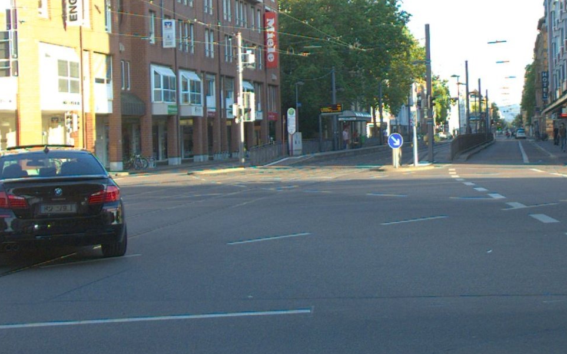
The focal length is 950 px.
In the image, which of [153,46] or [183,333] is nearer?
[183,333]

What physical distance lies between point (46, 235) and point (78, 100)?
4034cm

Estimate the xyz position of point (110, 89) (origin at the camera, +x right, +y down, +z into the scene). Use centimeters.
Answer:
(-1015, -493, 5660)

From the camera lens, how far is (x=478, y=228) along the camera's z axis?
1441cm

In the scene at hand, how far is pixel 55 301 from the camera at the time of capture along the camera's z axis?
9.82 meters

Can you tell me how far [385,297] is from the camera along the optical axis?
912cm

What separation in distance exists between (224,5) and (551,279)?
234ft

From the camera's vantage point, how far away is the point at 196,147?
71.3 m

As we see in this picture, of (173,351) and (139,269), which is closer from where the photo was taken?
(173,351)

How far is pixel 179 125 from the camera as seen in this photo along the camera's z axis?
66.9 m

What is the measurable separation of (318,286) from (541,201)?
34.2 ft

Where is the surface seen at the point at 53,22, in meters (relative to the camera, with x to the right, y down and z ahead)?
(-11.70, -7.53, 49.11)

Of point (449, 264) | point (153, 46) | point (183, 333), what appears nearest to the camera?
point (183, 333)

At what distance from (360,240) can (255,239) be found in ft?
6.14

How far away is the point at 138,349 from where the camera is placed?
7.41 meters

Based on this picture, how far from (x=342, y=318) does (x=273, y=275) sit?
283 cm

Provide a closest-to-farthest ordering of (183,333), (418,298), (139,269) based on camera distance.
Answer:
(183,333), (418,298), (139,269)

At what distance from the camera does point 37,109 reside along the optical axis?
4750 cm

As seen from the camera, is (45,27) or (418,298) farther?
(45,27)

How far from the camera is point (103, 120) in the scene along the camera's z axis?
62.6 metres

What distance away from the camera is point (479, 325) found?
7636 millimetres

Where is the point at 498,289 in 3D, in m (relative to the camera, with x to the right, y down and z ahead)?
(2.10, 1.05, 9.21)

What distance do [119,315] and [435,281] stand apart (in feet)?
10.7
